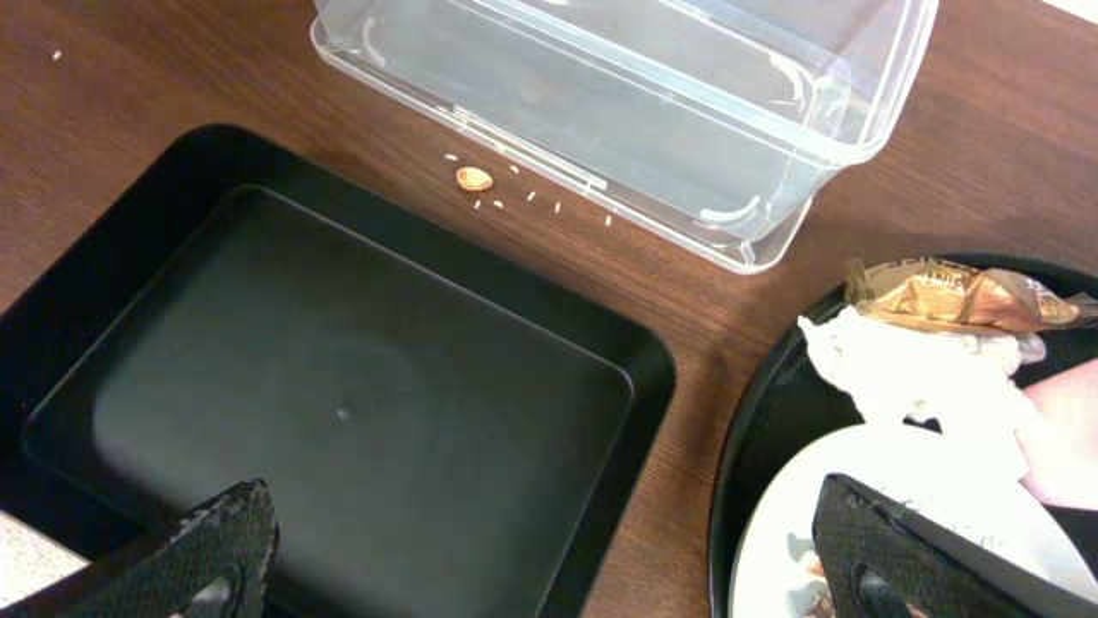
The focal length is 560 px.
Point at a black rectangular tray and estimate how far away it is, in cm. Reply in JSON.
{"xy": [268, 333], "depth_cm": 28.1}
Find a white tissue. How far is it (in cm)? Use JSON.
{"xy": [920, 376], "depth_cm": 27.3}
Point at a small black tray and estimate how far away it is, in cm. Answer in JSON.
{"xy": [795, 409], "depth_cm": 29.1}
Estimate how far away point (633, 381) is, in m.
0.285
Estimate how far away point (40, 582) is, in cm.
23.3
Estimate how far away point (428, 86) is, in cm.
34.2
